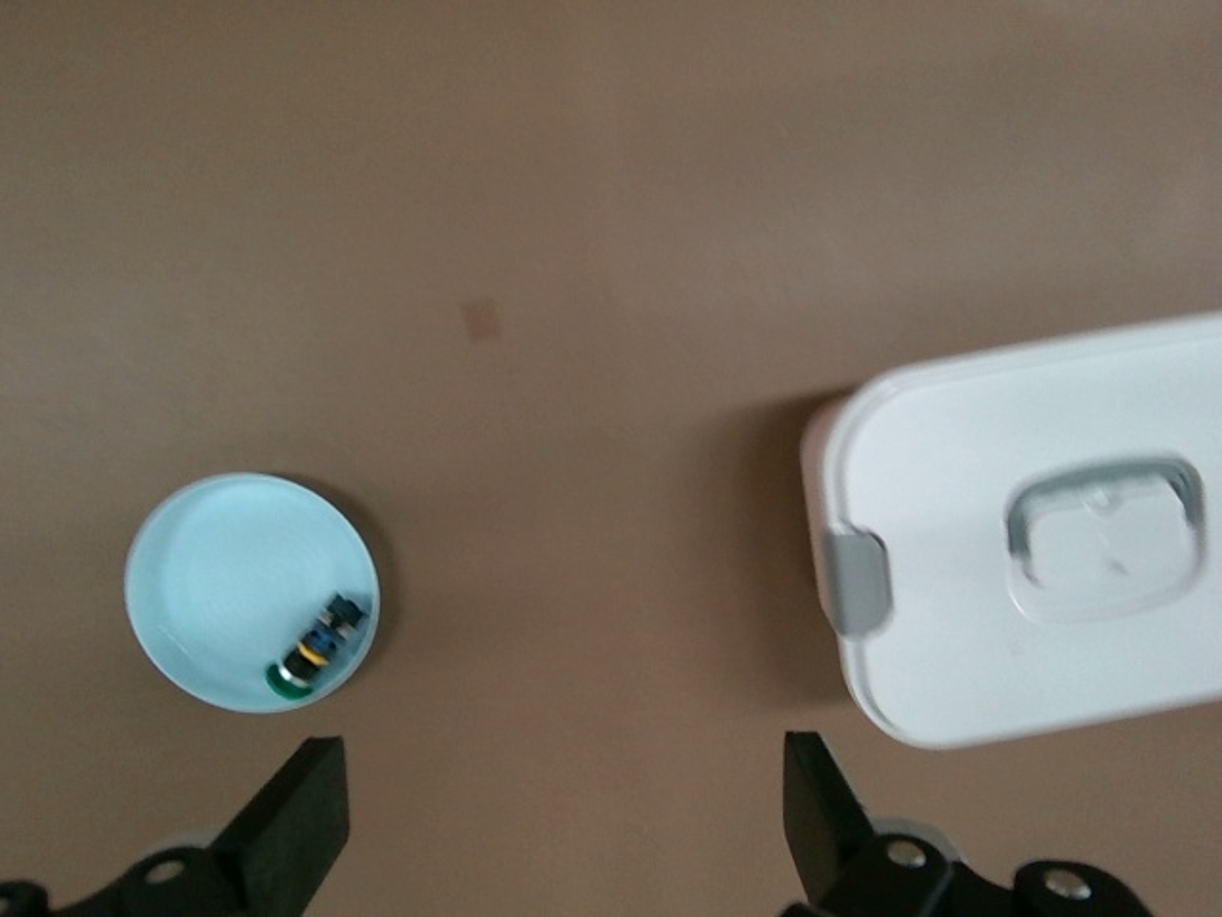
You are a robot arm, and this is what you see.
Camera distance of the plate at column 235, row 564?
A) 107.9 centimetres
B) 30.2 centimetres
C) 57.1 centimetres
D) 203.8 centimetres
C) 57.1 centimetres
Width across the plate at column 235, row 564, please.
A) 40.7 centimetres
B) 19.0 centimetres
B) 19.0 centimetres
